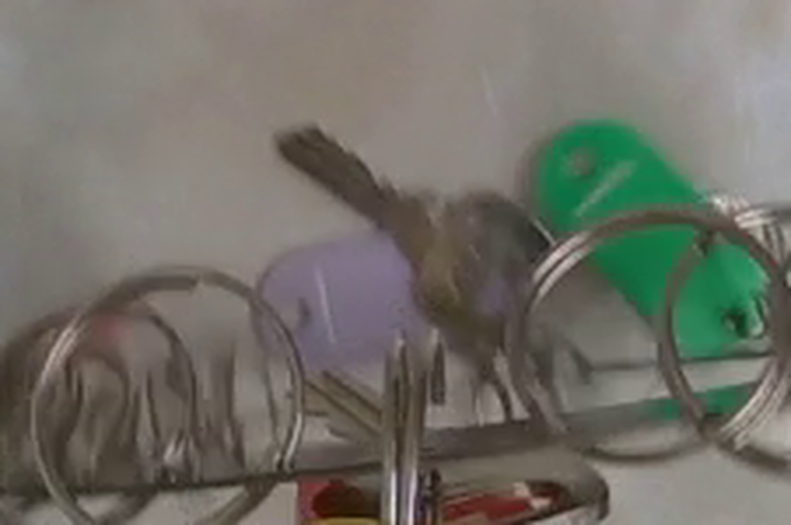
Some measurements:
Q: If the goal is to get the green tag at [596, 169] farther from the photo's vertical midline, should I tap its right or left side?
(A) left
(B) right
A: (A) left
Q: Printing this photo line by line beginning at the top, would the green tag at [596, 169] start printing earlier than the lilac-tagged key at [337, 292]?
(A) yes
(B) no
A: (A) yes
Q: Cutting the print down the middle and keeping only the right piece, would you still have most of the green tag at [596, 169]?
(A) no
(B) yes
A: (B) yes
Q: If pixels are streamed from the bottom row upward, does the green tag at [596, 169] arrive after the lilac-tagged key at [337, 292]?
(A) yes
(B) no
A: (A) yes
